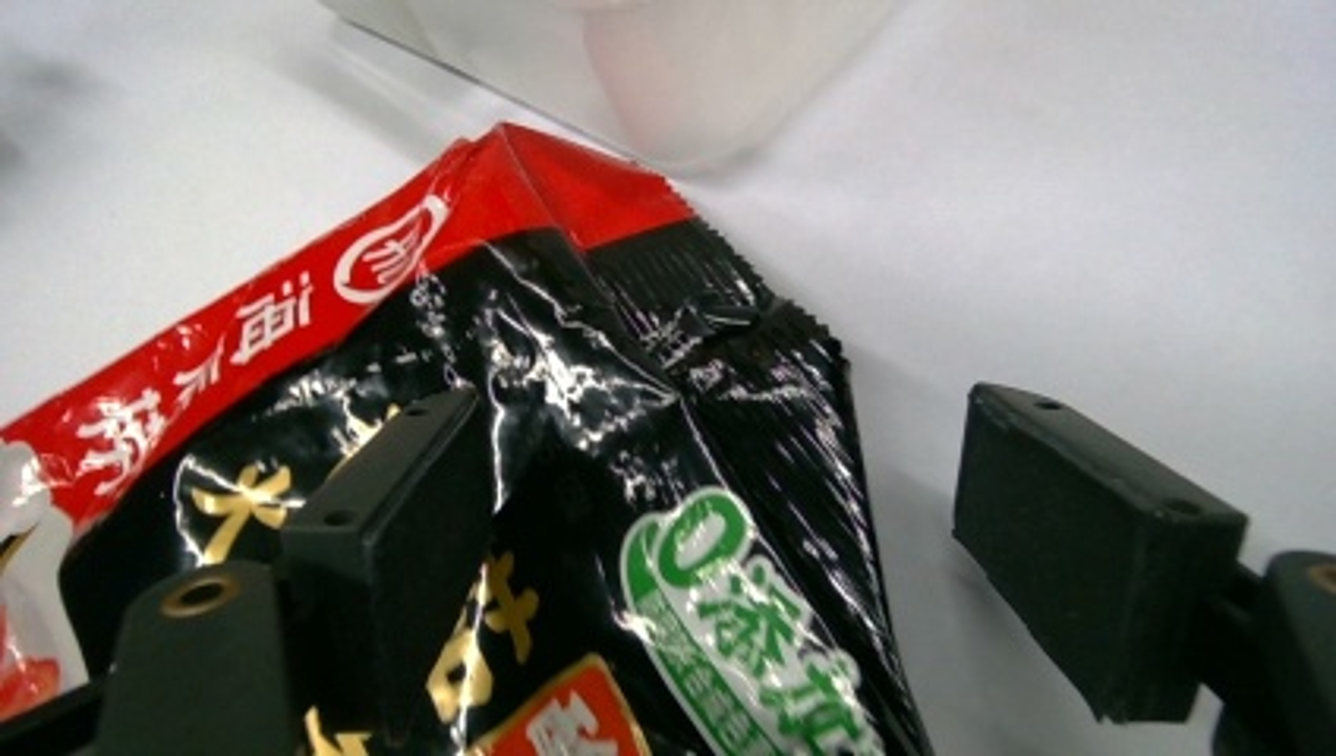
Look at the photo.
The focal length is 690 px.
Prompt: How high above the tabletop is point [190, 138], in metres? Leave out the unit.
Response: 0.000

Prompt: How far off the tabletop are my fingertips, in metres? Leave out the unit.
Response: 0.019

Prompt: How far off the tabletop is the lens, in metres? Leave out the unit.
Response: 0.118

